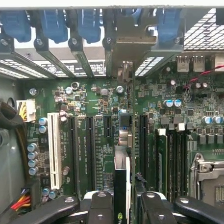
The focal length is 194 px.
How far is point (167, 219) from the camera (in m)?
0.081
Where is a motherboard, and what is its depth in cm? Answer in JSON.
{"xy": [104, 98], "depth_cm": 22.5}
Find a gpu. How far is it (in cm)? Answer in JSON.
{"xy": [121, 183], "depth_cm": 12.0}
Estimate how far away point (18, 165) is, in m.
0.217
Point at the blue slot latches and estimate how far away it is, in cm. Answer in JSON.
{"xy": [52, 24], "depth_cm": 9.9}
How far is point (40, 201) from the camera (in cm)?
22.0
